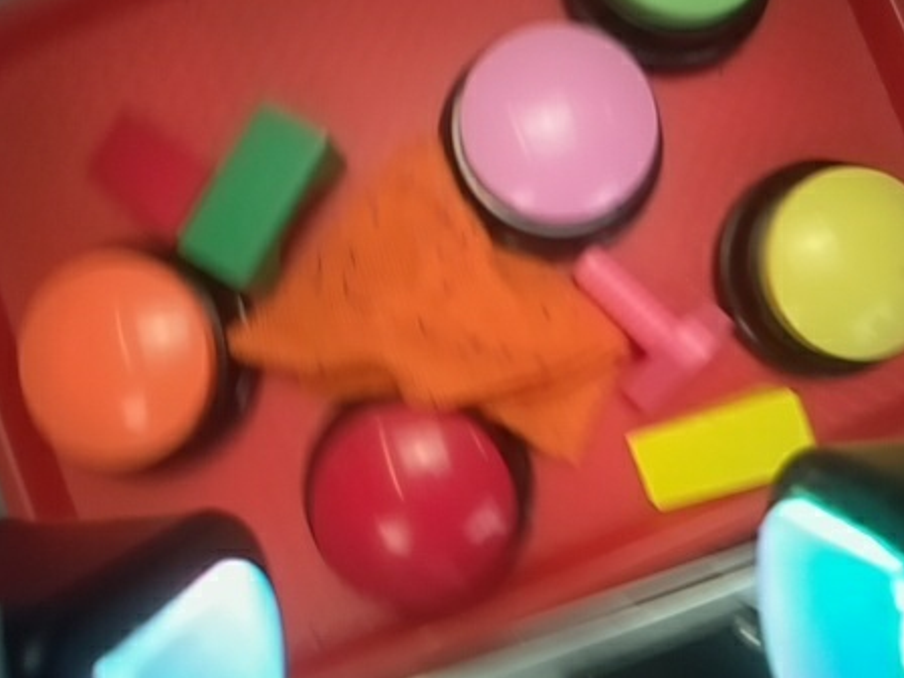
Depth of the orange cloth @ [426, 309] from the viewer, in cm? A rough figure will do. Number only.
23

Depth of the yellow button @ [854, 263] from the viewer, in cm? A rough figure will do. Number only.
24

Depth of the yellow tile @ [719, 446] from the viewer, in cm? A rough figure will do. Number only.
25

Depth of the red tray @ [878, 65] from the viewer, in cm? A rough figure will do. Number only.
27

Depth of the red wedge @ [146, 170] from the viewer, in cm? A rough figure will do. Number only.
25

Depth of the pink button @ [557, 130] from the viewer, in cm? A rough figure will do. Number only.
23

